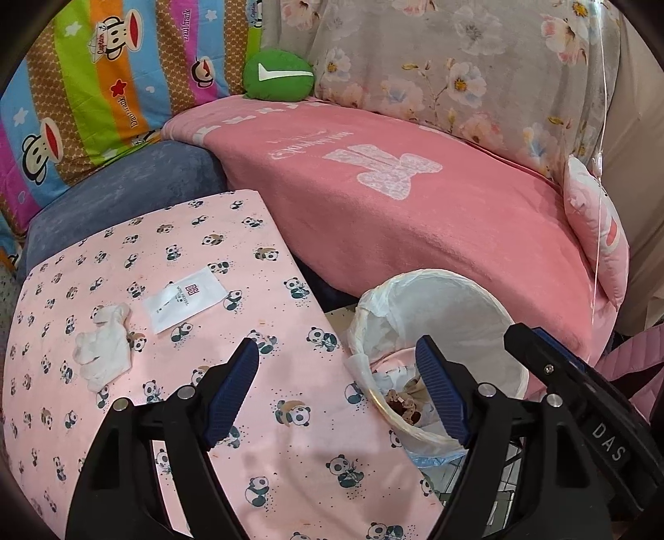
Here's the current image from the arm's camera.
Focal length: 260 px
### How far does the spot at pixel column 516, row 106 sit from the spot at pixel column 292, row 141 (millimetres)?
approx 762 mm

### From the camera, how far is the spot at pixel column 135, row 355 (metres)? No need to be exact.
Roughly 0.23 m from the viewpoint.

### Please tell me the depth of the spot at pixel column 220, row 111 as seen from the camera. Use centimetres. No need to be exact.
It's roughly 80 cm from the lens.

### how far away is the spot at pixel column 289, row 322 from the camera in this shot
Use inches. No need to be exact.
I'd estimate 11 in.

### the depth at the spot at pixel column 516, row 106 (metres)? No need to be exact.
Its depth is about 0.57 m.

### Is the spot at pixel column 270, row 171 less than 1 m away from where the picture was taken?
Yep

